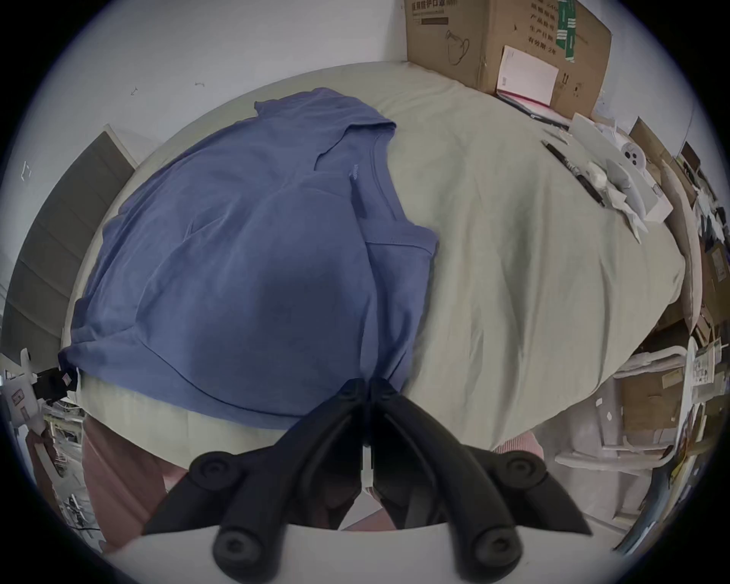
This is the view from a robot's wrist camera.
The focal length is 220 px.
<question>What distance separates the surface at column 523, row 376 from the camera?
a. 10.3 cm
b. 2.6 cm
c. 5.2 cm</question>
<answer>a</answer>
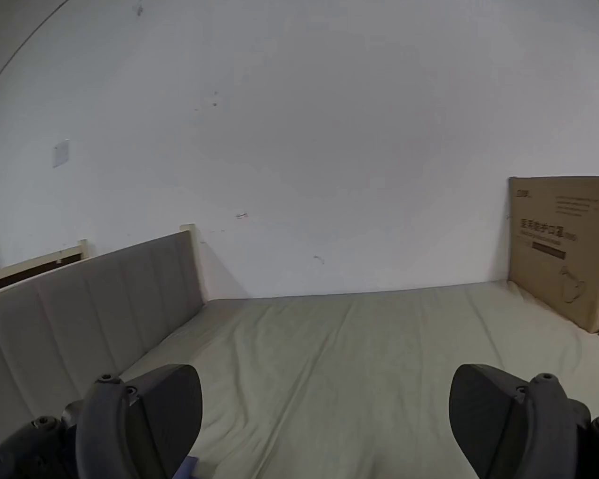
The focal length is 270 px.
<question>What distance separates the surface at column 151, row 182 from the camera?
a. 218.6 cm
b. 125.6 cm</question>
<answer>b</answer>
